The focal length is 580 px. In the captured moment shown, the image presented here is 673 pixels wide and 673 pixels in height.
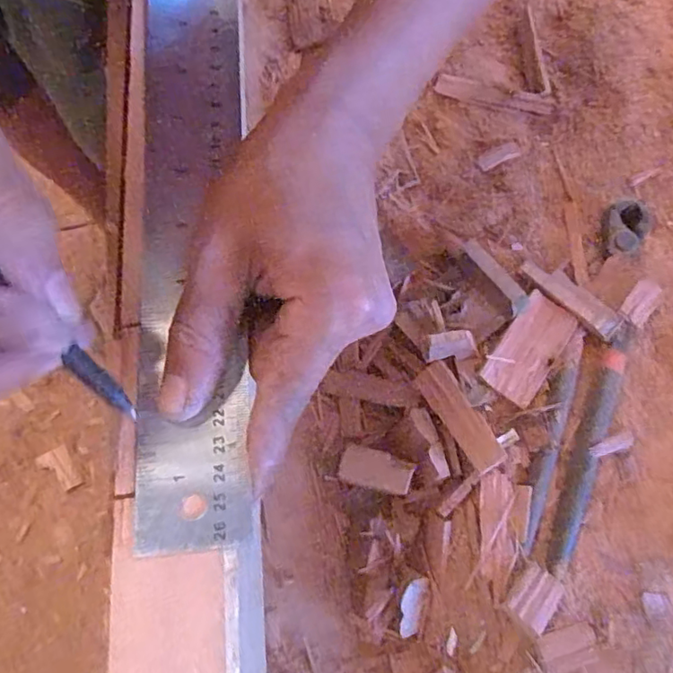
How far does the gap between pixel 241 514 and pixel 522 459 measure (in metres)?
0.165

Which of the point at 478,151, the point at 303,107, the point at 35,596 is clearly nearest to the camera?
the point at 303,107

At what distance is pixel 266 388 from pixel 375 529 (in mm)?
143

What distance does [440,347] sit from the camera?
305 mm

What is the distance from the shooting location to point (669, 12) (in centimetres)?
39.7

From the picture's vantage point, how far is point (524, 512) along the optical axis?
11.49 inches

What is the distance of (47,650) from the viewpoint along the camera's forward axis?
94.2 cm

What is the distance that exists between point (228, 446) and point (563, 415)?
0.612ft

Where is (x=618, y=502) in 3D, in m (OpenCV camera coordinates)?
(0.154, 0.090, 0.301)

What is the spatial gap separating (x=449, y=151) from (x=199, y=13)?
16.9 centimetres

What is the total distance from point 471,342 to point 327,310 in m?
0.143

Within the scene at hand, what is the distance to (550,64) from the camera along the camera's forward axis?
375 mm

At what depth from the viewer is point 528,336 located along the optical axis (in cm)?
31.5

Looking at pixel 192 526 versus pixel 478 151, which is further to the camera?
pixel 478 151

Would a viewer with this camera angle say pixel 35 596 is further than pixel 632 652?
Yes

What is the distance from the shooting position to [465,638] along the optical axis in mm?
285

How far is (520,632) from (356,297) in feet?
0.648

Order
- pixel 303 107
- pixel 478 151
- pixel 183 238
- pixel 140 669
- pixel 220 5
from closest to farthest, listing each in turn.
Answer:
pixel 140 669
pixel 303 107
pixel 183 238
pixel 220 5
pixel 478 151

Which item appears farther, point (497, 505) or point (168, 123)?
point (497, 505)

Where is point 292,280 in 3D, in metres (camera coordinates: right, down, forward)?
(-0.014, -0.019, 0.195)

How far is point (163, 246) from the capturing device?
0.237 m

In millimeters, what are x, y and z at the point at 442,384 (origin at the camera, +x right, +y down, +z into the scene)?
(58, 26, 306)

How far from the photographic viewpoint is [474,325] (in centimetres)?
32.2
